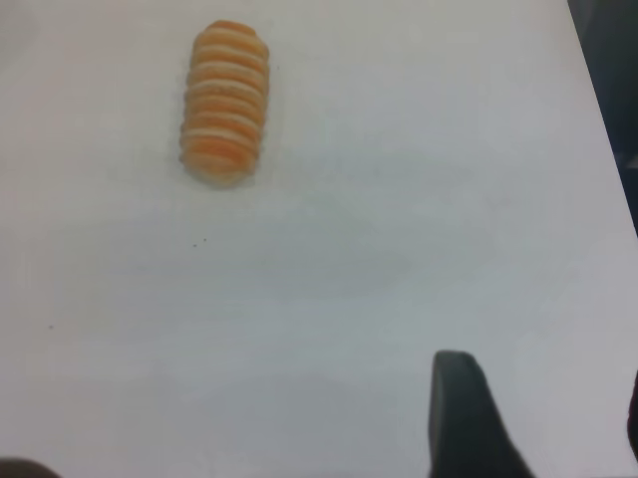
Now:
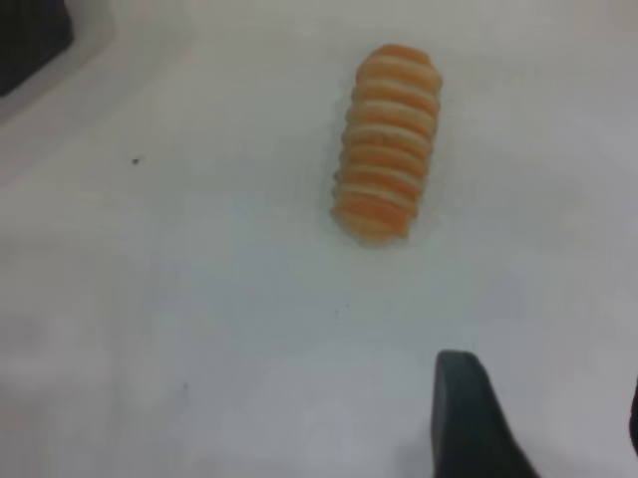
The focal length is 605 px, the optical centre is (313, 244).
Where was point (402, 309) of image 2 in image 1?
[253, 237]
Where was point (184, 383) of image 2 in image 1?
[48, 324]
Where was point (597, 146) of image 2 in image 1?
[400, 100]
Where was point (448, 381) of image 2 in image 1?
on the gripper
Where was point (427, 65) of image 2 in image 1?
[254, 36]
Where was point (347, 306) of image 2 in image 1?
[203, 240]
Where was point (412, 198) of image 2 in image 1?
[252, 140]
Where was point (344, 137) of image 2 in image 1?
[186, 96]
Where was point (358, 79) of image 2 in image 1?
[195, 48]
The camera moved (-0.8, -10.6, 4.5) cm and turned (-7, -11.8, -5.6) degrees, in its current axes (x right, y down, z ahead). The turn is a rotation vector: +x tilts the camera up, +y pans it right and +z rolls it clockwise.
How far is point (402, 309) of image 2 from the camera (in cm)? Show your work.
In image 1: (253, 237)
Lens distortion: small
Corrected for the turn = (253, 237) rotated by (7, 11.8, 5.6) degrees = (383, 163)
Shift in y = 163 - 309 = -146 px
Pixels from centre = 163 - 244 = -81 px
Depth = (focal length * move down - pixels from centre * move ahead) / shift = (605 * (-10.6) - (-81) * 4.5) / (-146) = (-6413 - (-364.5)) / (-146) = -6048.5 / (-146) = 41.4 cm
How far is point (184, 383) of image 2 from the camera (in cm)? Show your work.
In image 1: (48, 324)
Lens distortion: small
Corrected for the turn = (48, 324) rotated by (7, 11.8, 5.6) degrees = (185, 228)
Shift in y = 228 - 383 = -155 px
Pixels from centre = 228 - 244 = -16 px
Depth = (focal length * move down - pixels from centre * move ahead) / shift = (605 * (-10.6) - (-16) * 4.5) / (-155) = (-6413 - (-72)) / (-155) = -6341 / (-155) = 40.9 cm
